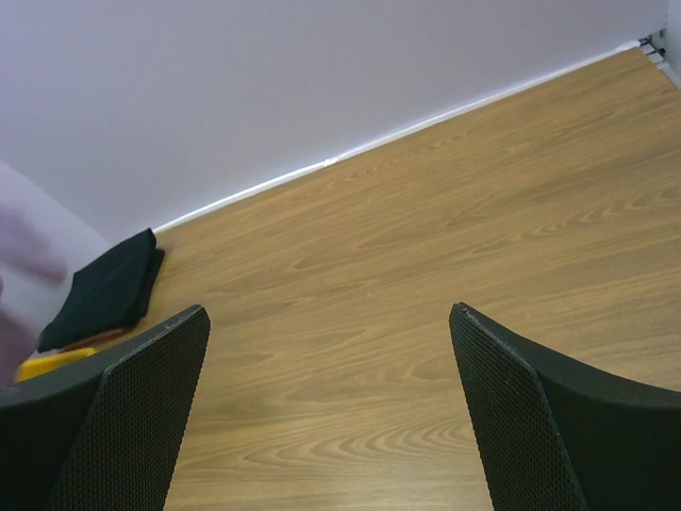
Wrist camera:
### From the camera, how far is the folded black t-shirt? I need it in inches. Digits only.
32.1

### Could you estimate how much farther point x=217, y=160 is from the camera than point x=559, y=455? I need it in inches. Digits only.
30.2

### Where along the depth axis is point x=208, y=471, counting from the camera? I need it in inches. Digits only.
19.5

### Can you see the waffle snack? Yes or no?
no

